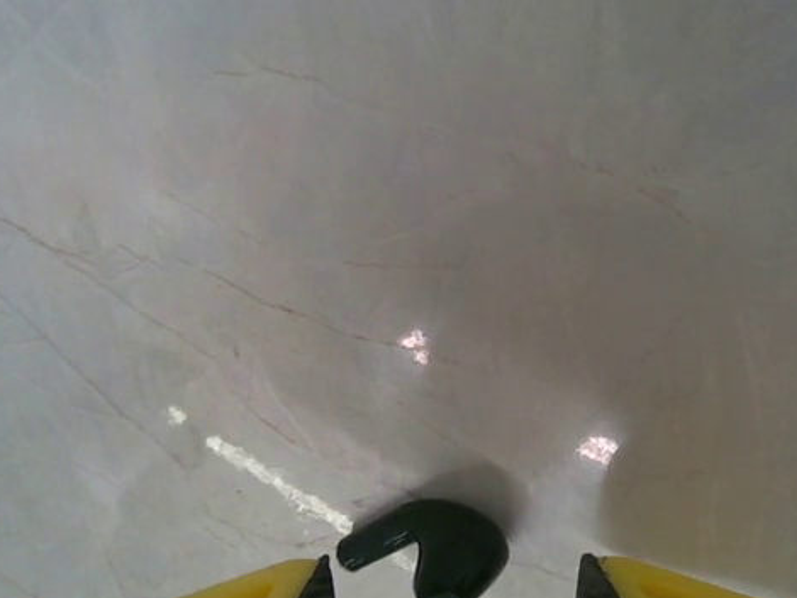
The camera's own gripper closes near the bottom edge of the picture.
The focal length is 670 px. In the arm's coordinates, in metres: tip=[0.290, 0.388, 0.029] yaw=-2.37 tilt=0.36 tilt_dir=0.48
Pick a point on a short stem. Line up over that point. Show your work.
Short stem: pixel (431, 551)
Going straight down, the gripper lands at: (468, 562)
Gap right in the image ≈ -0.006 m
Gap up in the image ≈ 0.001 m
Image right, in the arm's axes = (cos(yaw), sin(yaw)) = (cos(-2.37), sin(-2.37)) = (-0.717, -0.697)
Image up, in the arm's axes = (-sin(yaw), cos(yaw)) = (0.697, -0.717)
Move = gap right * image right + gap up * image up = -0.006 * (-0.717, -0.697) + 0.001 * (0.697, -0.717) = (0.005, 0.003) m
Target = tip + move = (0.290, 0.388) + (0.005, 0.003) = (0.295, 0.391) m
Distance to move = sqrt(0.005^2 + 0.003^2) = 0.006 m
Lined up to begin with (within 0.02 m)? 0.006 < 0.02, so yes
